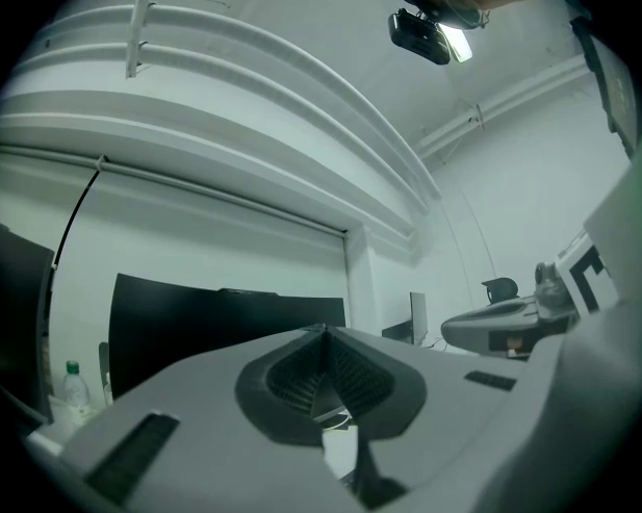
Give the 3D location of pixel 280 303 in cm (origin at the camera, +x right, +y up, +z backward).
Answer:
(-9.1, -10.5, -33.8)

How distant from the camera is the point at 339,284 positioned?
44.64 inches

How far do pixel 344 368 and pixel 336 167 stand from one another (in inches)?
45.95

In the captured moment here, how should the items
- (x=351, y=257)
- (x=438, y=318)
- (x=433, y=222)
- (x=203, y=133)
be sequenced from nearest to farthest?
(x=203, y=133), (x=351, y=257), (x=438, y=318), (x=433, y=222)

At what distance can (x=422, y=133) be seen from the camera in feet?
5.021

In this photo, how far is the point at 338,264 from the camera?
118.5cm

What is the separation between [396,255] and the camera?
4.882 feet

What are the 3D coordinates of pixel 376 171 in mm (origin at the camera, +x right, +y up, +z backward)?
(375, 583, -954)

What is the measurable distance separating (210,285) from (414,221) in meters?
2.171

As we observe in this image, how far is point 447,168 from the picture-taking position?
159.6 centimetres

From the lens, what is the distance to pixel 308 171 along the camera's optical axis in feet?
3.079

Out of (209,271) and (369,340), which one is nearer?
(369,340)

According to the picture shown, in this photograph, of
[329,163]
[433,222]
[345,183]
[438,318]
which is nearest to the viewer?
[329,163]

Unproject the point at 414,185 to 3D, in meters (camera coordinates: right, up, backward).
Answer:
(1.303, 0.986, -1.875)

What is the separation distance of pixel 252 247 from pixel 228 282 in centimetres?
22.7

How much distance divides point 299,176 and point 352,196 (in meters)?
0.469

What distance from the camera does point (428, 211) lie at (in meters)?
1.448

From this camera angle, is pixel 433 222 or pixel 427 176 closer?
pixel 427 176

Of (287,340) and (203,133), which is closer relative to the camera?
(287,340)

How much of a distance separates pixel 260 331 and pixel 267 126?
3.242 feet

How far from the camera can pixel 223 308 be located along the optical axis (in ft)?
0.862

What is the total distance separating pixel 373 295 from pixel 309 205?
726mm

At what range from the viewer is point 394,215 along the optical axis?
1.487 m
